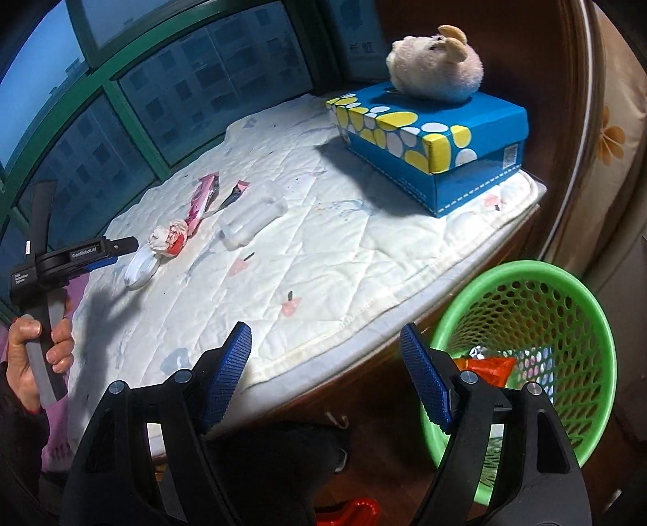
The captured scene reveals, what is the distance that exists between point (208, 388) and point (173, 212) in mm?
488

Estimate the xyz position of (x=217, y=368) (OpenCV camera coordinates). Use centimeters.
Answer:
(-3.9, 3.9, 7.8)

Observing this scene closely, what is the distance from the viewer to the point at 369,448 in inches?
21.33

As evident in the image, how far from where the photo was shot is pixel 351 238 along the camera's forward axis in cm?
24.3

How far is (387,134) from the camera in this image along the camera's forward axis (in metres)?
0.205

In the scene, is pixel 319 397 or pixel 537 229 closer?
pixel 319 397

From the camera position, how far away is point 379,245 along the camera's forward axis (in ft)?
0.741

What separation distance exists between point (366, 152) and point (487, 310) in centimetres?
26.2

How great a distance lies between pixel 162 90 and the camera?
1.591ft

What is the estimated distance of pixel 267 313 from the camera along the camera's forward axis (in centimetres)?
21.7

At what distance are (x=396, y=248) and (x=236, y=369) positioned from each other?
17.0 cm

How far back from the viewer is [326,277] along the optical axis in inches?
8.75

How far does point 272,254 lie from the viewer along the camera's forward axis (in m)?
0.265

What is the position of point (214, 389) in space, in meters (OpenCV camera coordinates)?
(-0.037, 0.043, 0.070)

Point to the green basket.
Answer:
(574, 307)

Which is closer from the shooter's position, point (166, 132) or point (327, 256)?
point (327, 256)

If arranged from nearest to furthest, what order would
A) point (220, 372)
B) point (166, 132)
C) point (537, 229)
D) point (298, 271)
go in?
point (220, 372) → point (298, 271) → point (537, 229) → point (166, 132)

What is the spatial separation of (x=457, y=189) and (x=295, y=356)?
206 millimetres
